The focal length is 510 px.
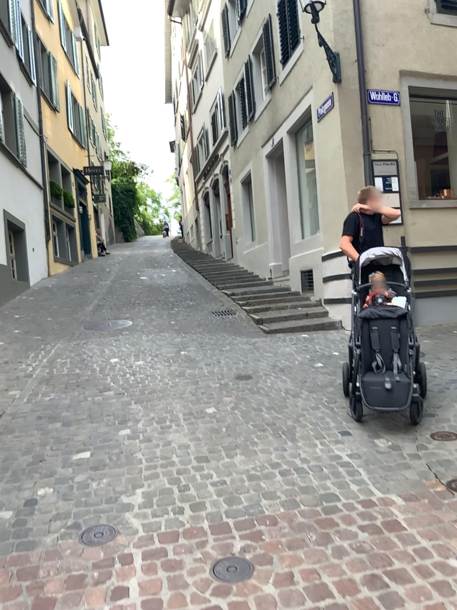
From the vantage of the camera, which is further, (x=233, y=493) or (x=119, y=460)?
(x=119, y=460)

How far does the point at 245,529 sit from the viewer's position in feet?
7.97

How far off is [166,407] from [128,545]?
1.80 meters

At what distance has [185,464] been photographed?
3.10 metres

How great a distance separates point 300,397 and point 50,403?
214 centimetres

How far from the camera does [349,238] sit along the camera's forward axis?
480 centimetres

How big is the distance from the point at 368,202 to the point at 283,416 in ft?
7.48

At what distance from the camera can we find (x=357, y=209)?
188 inches

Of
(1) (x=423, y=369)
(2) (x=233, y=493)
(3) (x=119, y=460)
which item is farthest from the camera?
(1) (x=423, y=369)

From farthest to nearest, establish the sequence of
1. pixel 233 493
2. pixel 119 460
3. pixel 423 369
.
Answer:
pixel 423 369
pixel 119 460
pixel 233 493

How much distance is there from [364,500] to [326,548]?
0.48 metres

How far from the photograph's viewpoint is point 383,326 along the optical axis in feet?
12.5

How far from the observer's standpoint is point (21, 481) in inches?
117

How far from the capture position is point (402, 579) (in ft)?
6.74

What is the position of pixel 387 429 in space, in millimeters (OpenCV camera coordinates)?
(1124, 913, 3555)

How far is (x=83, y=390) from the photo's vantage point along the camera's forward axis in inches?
183

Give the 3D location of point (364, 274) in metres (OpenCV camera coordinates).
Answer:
(1.15, -0.20, 4.27)

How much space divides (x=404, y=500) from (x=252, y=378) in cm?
225

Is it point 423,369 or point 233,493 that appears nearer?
point 233,493

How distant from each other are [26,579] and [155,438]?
1445 millimetres

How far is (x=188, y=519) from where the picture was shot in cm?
252

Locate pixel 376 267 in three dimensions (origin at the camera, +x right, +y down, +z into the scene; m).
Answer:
(1.25, -0.26, 4.26)
